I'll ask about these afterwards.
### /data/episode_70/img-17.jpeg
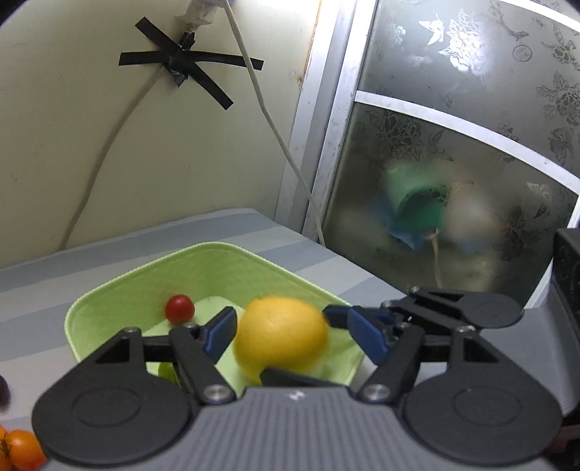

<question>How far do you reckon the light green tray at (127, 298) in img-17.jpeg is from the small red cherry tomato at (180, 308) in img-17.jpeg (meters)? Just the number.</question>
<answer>0.046</answer>
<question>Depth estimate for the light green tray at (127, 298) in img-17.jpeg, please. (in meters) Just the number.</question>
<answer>0.180</answer>
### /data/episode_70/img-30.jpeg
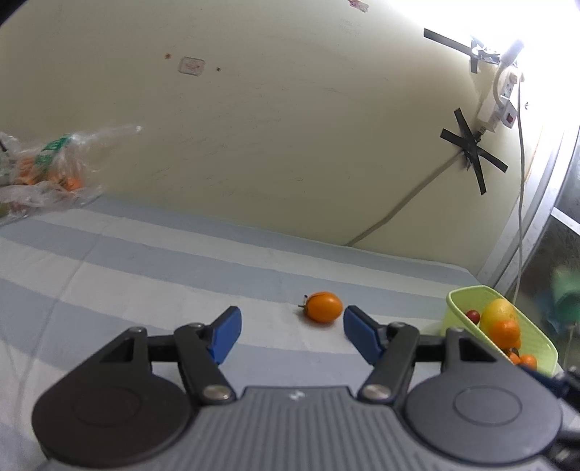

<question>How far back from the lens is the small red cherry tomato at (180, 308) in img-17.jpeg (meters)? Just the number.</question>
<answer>0.204</answer>
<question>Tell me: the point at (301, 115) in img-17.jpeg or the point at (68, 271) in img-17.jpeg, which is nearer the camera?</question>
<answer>point at (68, 271) in img-17.jpeg</answer>
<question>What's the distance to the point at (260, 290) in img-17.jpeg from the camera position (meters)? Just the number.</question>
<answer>0.240</answer>
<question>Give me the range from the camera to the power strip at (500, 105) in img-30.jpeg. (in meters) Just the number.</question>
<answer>0.315</answer>
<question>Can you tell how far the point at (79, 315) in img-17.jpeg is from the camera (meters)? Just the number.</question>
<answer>0.138</answer>
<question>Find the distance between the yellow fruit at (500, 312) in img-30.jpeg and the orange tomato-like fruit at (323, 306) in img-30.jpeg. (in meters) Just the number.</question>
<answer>0.237</answer>
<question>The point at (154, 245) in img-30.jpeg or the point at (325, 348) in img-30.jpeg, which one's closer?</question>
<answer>point at (325, 348) in img-30.jpeg</answer>
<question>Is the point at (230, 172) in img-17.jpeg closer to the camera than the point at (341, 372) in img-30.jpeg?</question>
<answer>No</answer>
